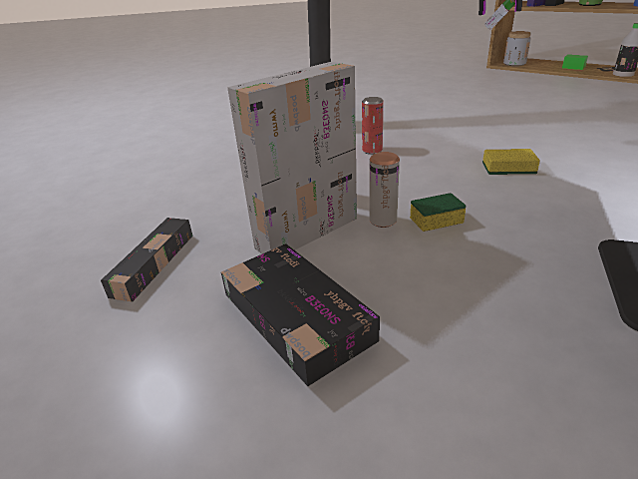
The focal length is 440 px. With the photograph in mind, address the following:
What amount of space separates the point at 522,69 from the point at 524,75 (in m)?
0.057

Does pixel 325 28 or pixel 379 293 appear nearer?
pixel 379 293

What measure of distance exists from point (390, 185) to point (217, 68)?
164.4 cm

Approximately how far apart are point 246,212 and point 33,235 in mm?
431

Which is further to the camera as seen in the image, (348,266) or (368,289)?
(348,266)

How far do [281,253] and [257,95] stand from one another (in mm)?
241

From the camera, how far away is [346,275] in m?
0.725

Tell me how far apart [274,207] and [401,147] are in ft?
1.851

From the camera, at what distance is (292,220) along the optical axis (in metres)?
0.763

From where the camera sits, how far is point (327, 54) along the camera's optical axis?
1.190 metres

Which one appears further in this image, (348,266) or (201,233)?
(201,233)

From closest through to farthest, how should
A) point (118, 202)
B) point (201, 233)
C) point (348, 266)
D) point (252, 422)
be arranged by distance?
point (252, 422) → point (348, 266) → point (201, 233) → point (118, 202)

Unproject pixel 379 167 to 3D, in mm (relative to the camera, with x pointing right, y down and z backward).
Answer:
(105, -126, -774)

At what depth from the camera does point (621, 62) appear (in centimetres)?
154.8

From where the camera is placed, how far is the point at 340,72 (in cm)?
70.4

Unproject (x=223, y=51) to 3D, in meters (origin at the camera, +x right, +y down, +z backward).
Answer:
(-0.537, -1.060, -2.504)

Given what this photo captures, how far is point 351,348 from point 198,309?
252mm

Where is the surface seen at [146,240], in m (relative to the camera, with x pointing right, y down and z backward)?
(-0.304, 0.003, -0.781)

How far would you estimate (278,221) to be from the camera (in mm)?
742

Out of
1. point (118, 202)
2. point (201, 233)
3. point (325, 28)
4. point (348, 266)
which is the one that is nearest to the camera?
point (348, 266)

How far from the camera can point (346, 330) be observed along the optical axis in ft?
1.825

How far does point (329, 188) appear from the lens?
0.791 metres

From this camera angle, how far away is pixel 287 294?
2.038 ft
